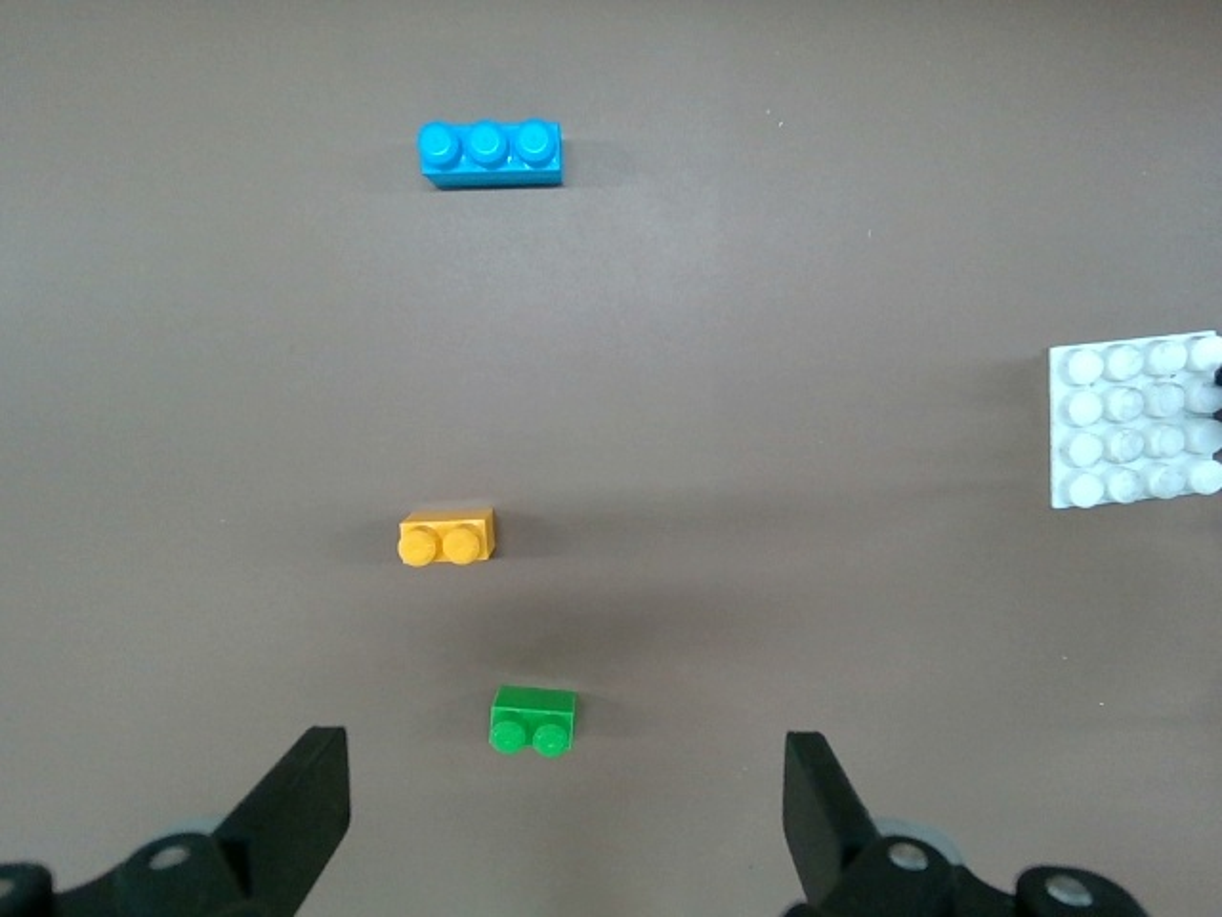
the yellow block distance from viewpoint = 53.4cm
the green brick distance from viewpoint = 56.3cm
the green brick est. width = 6.2cm
